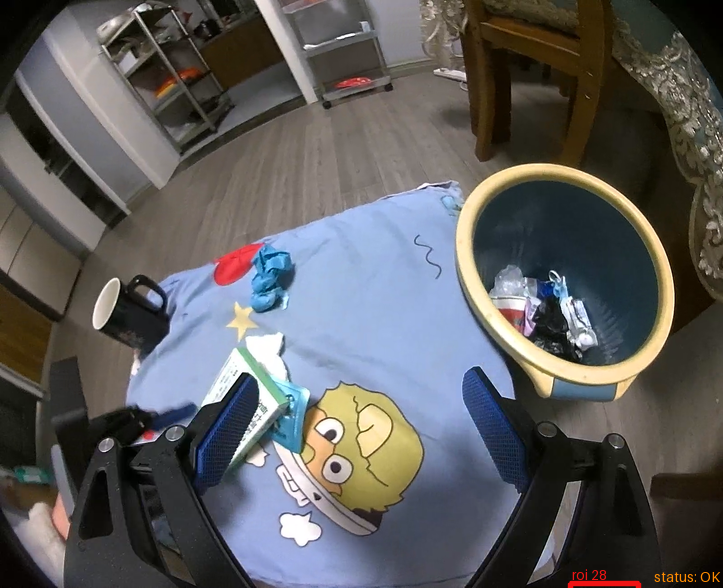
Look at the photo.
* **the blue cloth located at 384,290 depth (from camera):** 27.7 cm.
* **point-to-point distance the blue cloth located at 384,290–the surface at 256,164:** 101.9 cm.
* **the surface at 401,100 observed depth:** 94.4 cm.
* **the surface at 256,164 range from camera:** 100.2 cm.
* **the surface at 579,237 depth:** 30.2 cm.
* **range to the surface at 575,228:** 29.6 cm.
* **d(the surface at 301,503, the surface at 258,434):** 7.9 cm.
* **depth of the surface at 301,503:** 20.4 cm.
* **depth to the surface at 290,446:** 22.8 cm.
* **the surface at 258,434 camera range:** 22.2 cm.
